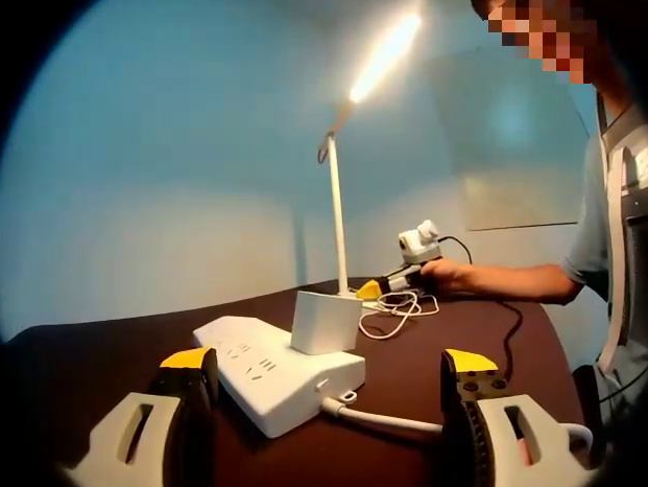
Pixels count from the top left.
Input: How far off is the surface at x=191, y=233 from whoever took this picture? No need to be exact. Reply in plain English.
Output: It's roughly 501 millimetres from the lens.
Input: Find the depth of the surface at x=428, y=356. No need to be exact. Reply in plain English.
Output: About 190 millimetres from the camera.
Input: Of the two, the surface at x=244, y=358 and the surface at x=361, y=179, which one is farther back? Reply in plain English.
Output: The surface at x=361, y=179, I'd say.
